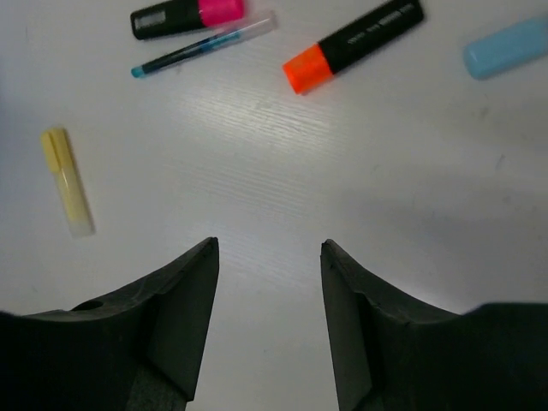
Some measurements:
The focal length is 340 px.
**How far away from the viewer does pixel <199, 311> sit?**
~11.7 centimeters

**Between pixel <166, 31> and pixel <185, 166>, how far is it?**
~11.8 centimeters

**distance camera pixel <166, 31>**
~28.8 centimeters

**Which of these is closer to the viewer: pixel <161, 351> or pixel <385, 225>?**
pixel <161, 351>

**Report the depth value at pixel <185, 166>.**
~31.9 centimeters

